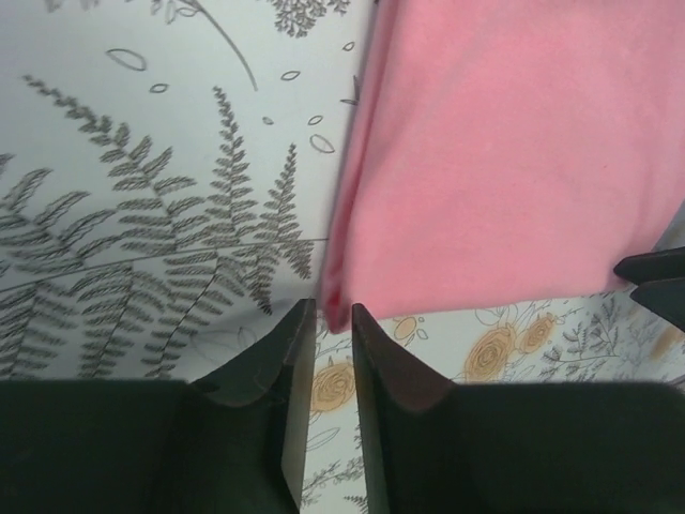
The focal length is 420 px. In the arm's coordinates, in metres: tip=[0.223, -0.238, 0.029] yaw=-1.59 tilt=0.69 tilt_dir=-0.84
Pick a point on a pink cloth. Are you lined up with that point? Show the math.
Pink cloth: pixel (517, 150)
Where the gripper would land if lowered vertically: (313, 296)
Gap right in the image ≈ 0.089 m
Gap up in the image ≈ 0.049 m
Image right, in the arm's axes = (cos(yaw), sin(yaw)) = (cos(-1.59), sin(-1.59)) = (-0.019, -1.000)
Image up, in the arm's axes = (-sin(yaw), cos(yaw)) = (1.000, -0.019)
Move = gap right · image right + gap up · image up = 0.089 · (-0.019, -1.000) + 0.049 · (1.000, -0.019) = (0.047, -0.090) m
Goal = tip + move = (0.223, -0.238) + (0.047, -0.090) = (0.270, -0.328) m
Length of the move = √(0.047² + (-0.090)²) = 0.102 m
Lined up (within 0.02 m)? 0.102 ≥ 0.02, so no
